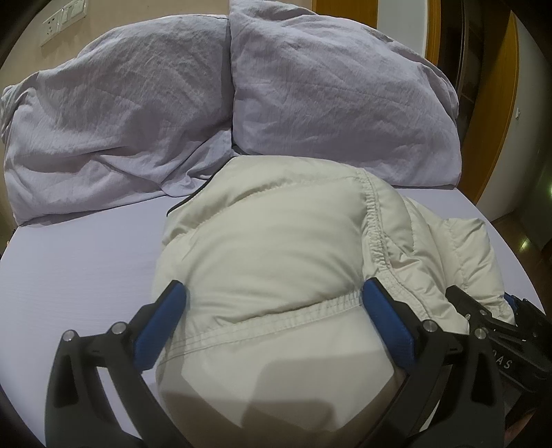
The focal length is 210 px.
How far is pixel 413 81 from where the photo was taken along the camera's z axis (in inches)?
10.15

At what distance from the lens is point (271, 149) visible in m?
0.32

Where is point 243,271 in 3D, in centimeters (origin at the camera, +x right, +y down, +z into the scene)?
(-1.5, 2.3, 10.3)

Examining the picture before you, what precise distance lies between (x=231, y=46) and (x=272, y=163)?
0.921ft

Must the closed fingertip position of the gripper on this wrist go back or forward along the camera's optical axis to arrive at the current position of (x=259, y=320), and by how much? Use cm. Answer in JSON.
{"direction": "back", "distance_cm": 3.8}

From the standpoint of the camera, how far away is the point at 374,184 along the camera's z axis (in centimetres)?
13.8

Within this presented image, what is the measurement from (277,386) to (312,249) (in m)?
0.07

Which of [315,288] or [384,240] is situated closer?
[315,288]

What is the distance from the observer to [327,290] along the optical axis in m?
0.10

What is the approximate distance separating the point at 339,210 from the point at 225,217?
6.8 cm

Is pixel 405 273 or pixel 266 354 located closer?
pixel 266 354

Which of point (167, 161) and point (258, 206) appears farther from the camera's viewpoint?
point (167, 161)

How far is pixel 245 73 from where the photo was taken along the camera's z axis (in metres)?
0.27

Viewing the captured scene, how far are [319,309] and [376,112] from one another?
0.32 metres

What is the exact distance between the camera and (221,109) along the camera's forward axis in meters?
0.32

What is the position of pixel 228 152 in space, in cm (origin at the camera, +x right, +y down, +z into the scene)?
(-7.9, -12.2, 33.8)

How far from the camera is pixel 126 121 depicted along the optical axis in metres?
0.23

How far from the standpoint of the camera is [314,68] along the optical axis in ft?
0.79

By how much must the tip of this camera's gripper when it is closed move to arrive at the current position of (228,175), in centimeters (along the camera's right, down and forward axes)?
(-3.2, -6.9, 1.3)

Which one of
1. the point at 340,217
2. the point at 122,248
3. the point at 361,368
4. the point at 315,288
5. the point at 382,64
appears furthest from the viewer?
the point at 382,64

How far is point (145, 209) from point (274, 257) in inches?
10.04

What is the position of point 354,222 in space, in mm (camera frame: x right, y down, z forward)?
(49, -2, 123)

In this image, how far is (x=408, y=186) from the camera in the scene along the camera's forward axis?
0.37 metres

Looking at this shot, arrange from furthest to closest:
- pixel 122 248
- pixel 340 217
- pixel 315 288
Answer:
pixel 122 248 > pixel 340 217 > pixel 315 288

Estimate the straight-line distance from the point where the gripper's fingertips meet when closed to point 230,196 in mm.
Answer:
60

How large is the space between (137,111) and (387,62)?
41.1 centimetres

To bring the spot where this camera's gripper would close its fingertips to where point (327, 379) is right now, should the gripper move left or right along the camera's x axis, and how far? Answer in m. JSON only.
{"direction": "right", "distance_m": 0.023}
